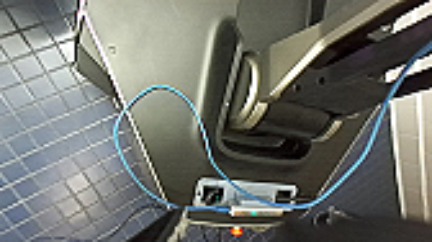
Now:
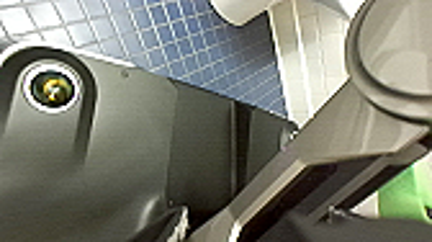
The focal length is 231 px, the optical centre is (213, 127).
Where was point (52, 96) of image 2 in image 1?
out of view
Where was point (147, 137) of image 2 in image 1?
out of view
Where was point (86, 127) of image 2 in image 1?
out of view
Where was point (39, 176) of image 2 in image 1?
out of view
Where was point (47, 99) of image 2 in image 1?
out of view
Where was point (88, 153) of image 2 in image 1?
out of view
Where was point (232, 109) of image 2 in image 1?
out of view
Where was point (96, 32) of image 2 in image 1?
out of view
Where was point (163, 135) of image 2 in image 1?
out of view
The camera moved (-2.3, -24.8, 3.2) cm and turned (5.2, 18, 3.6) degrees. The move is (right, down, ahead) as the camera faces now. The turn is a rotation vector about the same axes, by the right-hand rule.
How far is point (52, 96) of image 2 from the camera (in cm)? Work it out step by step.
Match in image 1: out of view, so can't triangulate
Estimated depth ≈ 25.5 cm
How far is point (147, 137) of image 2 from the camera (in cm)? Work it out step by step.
Match in image 1: out of view, so can't triangulate
Estimated depth ≈ 34.2 cm
